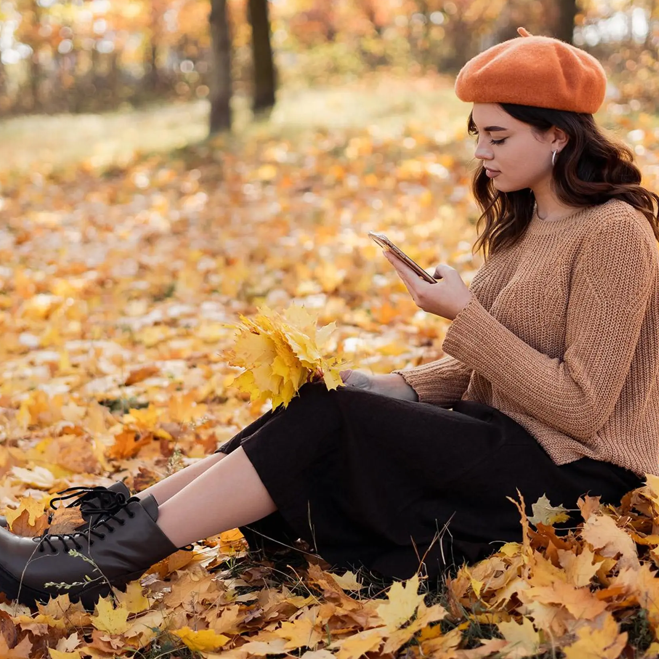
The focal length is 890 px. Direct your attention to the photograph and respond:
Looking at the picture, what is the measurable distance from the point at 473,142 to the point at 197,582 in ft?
23.1

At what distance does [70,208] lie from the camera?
972cm

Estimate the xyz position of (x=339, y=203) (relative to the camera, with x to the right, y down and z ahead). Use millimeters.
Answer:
(86, -1121, 7980)

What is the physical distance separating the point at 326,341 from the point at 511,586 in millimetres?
747

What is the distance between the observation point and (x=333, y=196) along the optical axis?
8122 millimetres

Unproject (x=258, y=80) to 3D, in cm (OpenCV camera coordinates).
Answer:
(-106, -370, 1335)

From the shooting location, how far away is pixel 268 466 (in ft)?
7.42

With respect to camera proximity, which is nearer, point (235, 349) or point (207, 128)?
point (235, 349)

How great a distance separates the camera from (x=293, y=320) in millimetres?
2370

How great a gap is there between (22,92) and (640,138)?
72.3 ft

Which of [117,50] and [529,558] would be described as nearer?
[529,558]

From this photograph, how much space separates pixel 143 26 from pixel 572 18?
2001 cm

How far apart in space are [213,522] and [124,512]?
25cm

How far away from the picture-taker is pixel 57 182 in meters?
11.5

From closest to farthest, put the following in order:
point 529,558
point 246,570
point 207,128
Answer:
point 529,558 → point 246,570 → point 207,128

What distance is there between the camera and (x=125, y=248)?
754cm

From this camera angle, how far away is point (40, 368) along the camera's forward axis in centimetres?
463

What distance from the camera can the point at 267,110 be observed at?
43.3ft

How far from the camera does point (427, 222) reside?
6.65 metres

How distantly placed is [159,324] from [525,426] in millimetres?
3369

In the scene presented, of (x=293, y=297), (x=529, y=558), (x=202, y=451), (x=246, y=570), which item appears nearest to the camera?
(x=529, y=558)

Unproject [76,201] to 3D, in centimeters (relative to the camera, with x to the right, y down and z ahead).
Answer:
(-286, -145, 1012)
